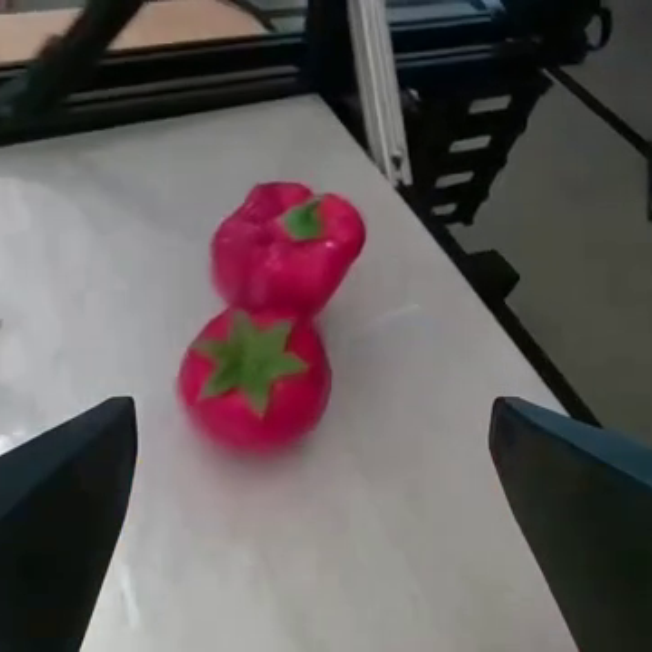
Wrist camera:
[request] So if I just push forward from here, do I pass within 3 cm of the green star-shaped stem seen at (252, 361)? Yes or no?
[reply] No
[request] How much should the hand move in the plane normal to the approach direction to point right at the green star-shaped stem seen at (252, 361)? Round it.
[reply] Left by 2 cm; down by 4 cm
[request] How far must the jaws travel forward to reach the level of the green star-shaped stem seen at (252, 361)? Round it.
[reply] 12 cm
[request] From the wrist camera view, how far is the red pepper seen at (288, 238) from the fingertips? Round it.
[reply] 17 cm
